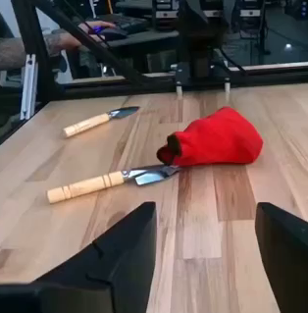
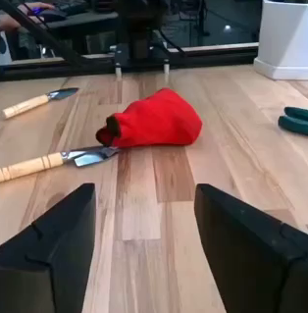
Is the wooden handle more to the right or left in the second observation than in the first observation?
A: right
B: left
B: left

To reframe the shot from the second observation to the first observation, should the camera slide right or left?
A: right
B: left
B: left

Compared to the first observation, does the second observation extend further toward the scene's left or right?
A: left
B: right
B: right

